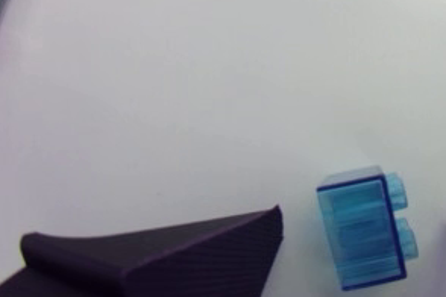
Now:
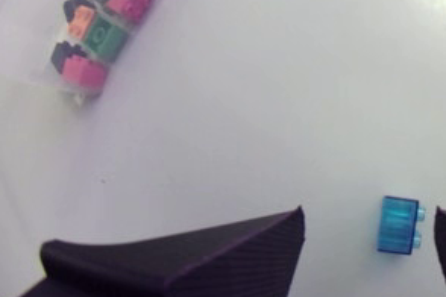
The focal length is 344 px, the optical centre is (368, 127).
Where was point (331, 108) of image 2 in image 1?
[226, 34]
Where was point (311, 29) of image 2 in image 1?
out of view
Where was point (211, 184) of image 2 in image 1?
[80, 165]
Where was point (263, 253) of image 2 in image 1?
on the gripper
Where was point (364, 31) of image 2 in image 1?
out of view
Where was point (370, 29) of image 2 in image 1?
out of view
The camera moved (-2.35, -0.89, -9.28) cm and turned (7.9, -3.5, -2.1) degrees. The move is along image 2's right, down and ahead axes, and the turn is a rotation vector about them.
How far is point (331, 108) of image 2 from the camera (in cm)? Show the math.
Same point in image 1: (226, 34)
Lens distortion: too large to triangulate
Depth by eye ≈ 22.7 cm
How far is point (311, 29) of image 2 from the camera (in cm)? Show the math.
Same point in image 1: out of view, so can't triangulate
Depth by eye ≈ 23.8 cm
